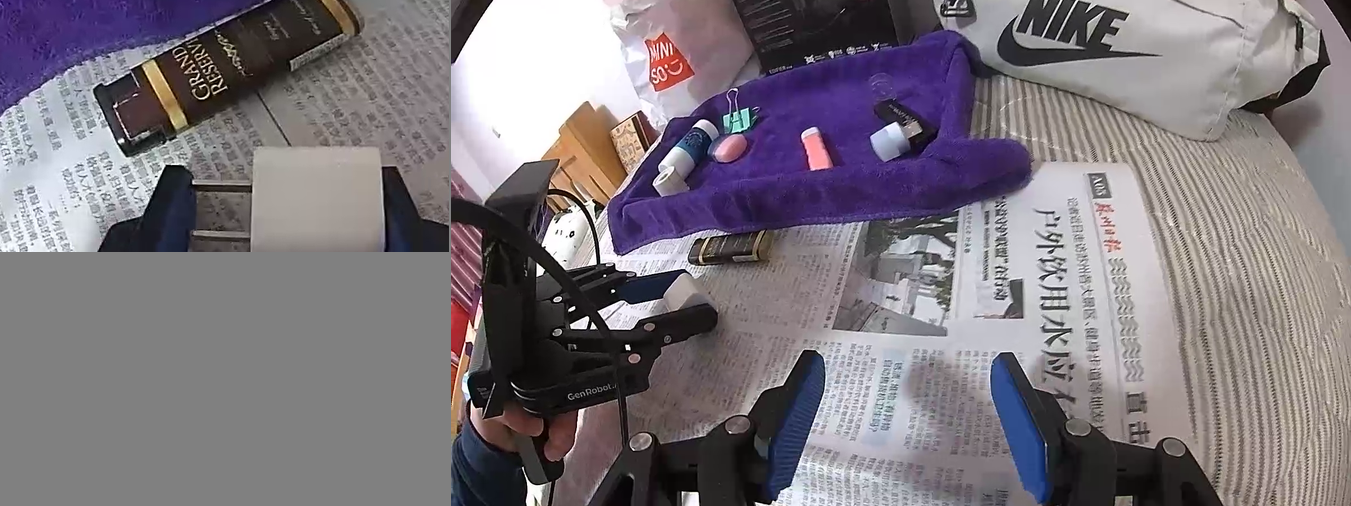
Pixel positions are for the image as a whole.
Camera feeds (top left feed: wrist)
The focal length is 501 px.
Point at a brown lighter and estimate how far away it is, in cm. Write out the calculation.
Location: (227, 65)
Edges: (109, 126), (346, 1)
Apparent span = √((346 − 109)² + (126 − 1)²) = 268 px
Physical span ≈ 7.6 cm
Depth = focal length × physical span / apparent span = 501 × 7.6 / 268 = 14.2 cm
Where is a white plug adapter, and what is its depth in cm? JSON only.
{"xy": [316, 210], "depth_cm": 10.1}
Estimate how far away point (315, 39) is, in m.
0.14
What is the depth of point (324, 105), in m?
0.14
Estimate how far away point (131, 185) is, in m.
0.13
